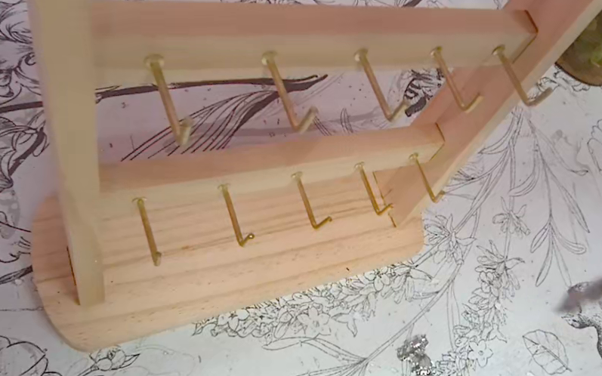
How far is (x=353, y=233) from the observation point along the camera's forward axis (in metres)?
0.360

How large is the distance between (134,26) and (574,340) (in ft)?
1.283

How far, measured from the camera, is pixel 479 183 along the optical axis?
435 millimetres

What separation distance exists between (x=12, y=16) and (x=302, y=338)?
0.269m

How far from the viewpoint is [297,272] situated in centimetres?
33.5

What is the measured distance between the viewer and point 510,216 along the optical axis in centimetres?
42.9

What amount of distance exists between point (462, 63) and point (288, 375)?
0.201m

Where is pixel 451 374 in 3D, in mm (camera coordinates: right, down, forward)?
(108, 126, 344)

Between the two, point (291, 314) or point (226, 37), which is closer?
point (226, 37)

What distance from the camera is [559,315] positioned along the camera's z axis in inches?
15.60

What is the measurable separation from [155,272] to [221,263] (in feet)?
0.123

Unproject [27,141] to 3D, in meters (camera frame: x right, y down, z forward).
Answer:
(-0.158, -0.024, 0.338)

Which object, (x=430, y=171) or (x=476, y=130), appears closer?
(x=476, y=130)

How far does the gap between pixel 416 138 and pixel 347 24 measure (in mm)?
119

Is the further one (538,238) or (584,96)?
(584,96)

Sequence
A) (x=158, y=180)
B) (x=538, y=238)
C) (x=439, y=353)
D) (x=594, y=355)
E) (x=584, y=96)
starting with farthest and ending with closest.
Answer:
1. (x=584, y=96)
2. (x=538, y=238)
3. (x=594, y=355)
4. (x=439, y=353)
5. (x=158, y=180)

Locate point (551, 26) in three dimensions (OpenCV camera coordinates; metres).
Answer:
(0.120, -0.072, 0.234)

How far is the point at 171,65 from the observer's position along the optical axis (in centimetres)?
18.2

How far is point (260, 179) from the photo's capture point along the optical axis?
26.9cm

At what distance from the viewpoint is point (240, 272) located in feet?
1.064

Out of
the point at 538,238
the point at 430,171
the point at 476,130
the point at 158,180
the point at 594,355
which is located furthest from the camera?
the point at 538,238

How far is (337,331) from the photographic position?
336mm

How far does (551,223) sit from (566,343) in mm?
107
